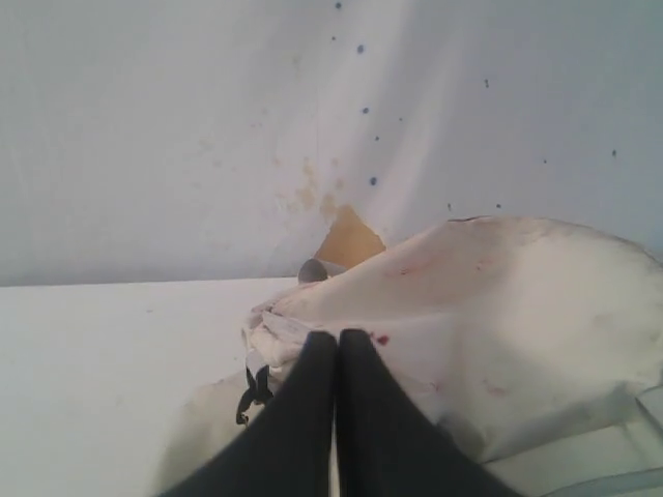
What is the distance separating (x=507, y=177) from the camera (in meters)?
0.748

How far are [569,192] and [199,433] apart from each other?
0.610 metres

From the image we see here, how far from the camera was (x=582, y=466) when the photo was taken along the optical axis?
1.067ft

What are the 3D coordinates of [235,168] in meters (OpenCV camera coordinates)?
(-0.138, -0.085, 0.752)

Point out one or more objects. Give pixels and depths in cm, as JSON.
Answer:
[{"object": "small black buckle", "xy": [252, 393], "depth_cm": 36.5}]

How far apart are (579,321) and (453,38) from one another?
43.2 centimetres

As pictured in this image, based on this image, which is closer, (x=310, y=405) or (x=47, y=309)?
(x=310, y=405)

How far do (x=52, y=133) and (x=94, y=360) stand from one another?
354mm

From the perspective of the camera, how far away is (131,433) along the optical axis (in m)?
0.446

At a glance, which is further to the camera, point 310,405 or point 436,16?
point 436,16

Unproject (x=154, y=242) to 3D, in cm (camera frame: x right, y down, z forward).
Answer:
(-27.0, 2.7, 79.0)

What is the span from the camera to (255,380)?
0.360 meters

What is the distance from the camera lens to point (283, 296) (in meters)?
0.442

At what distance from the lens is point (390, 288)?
0.438m

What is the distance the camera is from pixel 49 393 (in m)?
0.509

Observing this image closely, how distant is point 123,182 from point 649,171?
76.7cm

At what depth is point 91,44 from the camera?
0.692m

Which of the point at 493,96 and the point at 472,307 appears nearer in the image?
the point at 472,307
